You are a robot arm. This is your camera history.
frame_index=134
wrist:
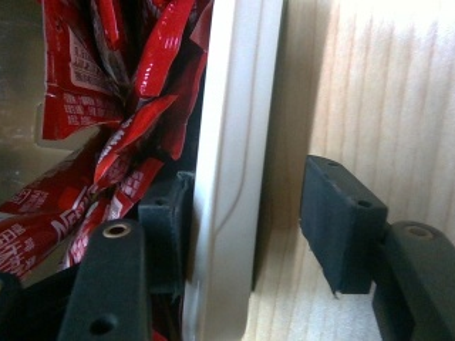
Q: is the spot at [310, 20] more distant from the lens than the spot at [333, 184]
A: yes
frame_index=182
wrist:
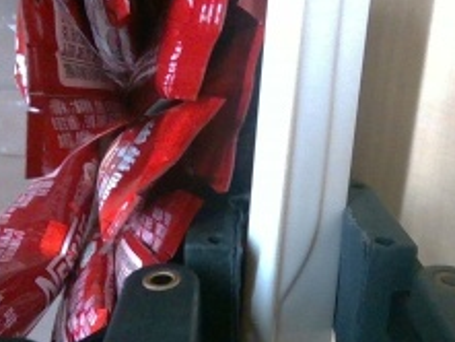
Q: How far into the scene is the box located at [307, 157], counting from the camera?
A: approximately 0.081m
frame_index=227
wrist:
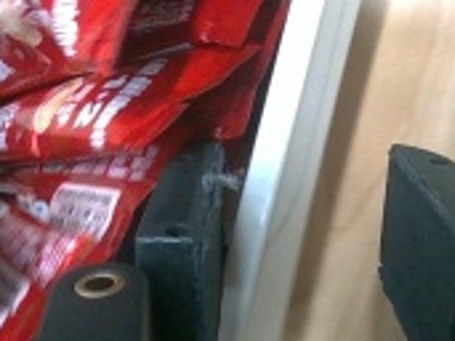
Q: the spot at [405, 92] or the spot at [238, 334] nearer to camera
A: the spot at [238, 334]
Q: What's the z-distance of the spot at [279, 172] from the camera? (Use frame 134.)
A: approximately 0.140m
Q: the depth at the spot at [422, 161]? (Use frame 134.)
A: approximately 0.096m
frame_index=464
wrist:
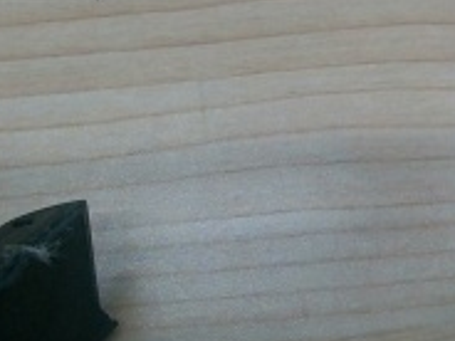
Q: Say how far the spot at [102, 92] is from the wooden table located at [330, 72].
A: approximately 0.052m
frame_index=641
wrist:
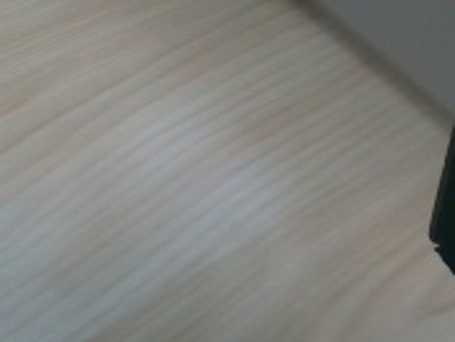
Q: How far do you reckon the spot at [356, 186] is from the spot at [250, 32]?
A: approximately 0.078m
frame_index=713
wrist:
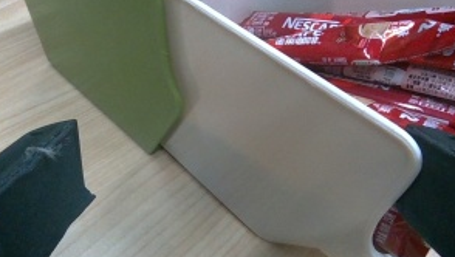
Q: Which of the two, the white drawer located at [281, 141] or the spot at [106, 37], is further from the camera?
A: the spot at [106, 37]
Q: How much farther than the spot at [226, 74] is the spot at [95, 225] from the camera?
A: approximately 0.067m
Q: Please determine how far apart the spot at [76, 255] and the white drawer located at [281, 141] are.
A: approximately 0.124m
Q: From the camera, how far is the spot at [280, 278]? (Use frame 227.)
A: approximately 0.106m
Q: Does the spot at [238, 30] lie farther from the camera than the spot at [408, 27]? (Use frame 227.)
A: no
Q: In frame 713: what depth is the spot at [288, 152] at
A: approximately 0.106m
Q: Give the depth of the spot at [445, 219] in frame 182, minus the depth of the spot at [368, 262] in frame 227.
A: -0.033m
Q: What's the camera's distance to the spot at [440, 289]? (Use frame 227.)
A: approximately 0.079m
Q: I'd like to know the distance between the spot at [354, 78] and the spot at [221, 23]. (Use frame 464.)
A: approximately 0.036m
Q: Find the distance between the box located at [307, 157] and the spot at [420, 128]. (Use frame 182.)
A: approximately 0.053m
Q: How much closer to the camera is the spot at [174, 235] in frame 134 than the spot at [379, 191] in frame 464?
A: 0.036m
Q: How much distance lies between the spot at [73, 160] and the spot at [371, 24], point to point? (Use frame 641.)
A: approximately 0.124m
